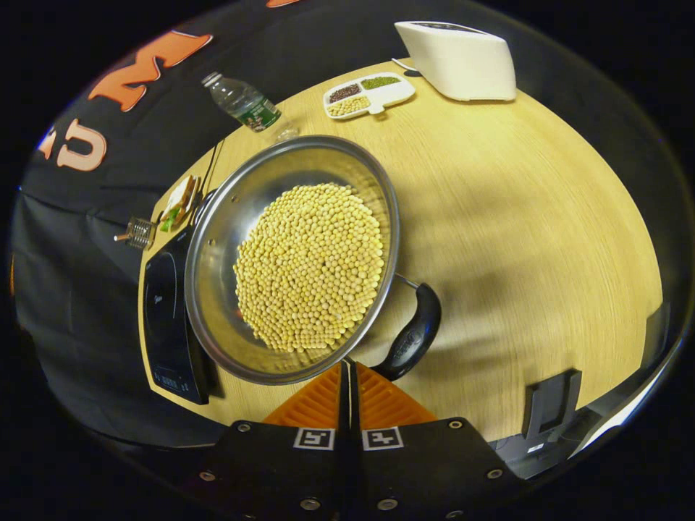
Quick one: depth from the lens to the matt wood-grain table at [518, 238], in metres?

0.173 m

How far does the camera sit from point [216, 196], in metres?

0.267 m

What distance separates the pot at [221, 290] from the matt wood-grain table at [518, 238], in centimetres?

35.3 cm

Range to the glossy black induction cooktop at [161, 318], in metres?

0.293 m

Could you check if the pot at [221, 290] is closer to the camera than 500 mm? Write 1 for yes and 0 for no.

1

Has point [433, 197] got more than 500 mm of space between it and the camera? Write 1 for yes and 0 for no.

0

